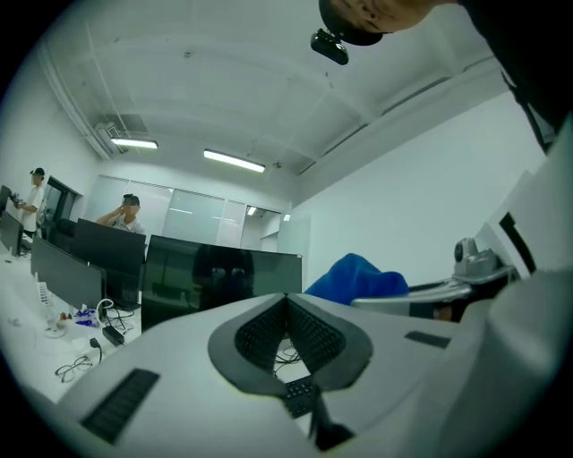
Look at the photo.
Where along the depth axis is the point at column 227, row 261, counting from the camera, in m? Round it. Roughly 0.5 m
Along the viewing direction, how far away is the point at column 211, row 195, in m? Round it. Roughly 2.7 m
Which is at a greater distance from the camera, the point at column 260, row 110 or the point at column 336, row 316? The point at column 260, row 110
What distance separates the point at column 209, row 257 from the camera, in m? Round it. Roughly 0.4 m
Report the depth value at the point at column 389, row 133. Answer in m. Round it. Roughly 1.4 m
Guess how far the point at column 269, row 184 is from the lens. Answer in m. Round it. Roughly 3.3 m
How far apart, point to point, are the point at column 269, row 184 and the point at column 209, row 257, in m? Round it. Roughly 3.1 m
